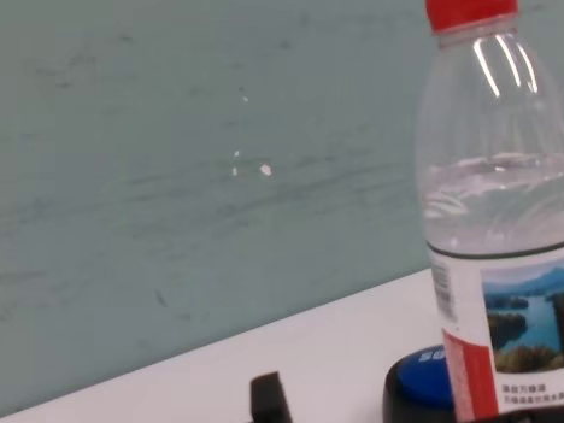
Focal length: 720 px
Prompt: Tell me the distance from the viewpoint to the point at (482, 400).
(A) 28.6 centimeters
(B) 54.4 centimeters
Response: (A)

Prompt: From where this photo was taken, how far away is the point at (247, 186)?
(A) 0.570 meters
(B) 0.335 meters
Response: (A)

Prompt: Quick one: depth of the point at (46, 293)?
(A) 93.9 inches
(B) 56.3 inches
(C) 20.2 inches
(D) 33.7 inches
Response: (C)

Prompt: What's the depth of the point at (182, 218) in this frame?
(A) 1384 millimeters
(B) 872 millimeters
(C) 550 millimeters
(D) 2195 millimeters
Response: (C)

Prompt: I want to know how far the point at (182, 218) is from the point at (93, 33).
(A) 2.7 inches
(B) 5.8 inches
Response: (B)

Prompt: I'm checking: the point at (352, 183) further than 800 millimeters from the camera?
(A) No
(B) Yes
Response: (A)

